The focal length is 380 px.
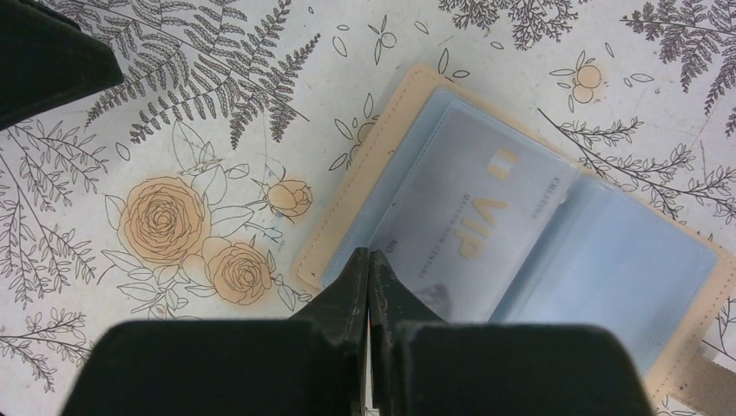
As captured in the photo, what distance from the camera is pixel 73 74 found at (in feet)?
0.363

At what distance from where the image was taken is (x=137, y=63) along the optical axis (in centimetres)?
16.3

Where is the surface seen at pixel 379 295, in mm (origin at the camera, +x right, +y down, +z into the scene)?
(2, 21, 94)

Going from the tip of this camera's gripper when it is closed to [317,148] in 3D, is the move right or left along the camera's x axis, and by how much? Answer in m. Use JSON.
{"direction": "left", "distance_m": 0.023}

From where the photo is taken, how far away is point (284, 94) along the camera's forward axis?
16.1cm

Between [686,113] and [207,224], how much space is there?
20.9 cm

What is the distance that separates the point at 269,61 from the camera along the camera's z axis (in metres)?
0.162

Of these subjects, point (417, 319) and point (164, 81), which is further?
point (164, 81)

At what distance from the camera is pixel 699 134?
0.156 metres

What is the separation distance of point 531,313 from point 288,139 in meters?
0.126

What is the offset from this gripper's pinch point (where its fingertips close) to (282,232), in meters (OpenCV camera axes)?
(-0.038, -0.009, 0.013)

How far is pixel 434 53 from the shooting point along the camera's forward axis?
15.9 centimetres

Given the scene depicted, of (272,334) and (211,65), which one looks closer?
(272,334)

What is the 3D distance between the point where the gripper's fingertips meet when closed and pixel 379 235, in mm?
13

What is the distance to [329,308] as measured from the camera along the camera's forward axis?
8.6 centimetres

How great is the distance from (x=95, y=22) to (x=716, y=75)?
26.7 cm

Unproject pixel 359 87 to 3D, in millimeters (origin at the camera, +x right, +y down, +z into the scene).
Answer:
(-5, -53, 160)

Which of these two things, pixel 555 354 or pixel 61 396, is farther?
pixel 61 396

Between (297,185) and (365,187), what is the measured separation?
0.030 m

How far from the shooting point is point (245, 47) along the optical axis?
162mm

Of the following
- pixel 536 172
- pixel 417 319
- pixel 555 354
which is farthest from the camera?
pixel 536 172

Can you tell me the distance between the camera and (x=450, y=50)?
159 mm

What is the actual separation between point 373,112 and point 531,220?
0.080 metres

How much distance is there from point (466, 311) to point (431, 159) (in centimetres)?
6.5

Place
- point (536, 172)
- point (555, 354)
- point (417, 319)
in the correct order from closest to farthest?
point (555, 354), point (417, 319), point (536, 172)

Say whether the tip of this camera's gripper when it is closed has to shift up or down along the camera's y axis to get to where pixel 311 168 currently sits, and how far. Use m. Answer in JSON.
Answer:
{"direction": "up", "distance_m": 0.037}

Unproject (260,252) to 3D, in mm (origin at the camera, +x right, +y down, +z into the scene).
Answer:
(-48, 17, 162)
